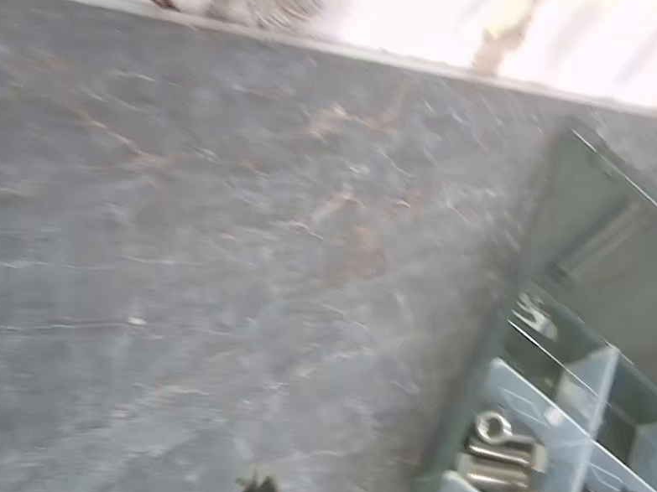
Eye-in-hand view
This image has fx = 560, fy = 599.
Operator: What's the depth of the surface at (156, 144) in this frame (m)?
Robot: Around 0.371 m.
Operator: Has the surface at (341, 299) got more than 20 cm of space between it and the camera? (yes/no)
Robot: Yes.
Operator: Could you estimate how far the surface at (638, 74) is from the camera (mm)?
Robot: Around 527 mm.
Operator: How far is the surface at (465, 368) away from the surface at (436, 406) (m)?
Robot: Around 0.033 m.
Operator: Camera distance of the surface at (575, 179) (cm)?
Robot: Around 46.7 cm.
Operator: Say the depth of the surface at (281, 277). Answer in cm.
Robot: Around 36.2 cm.
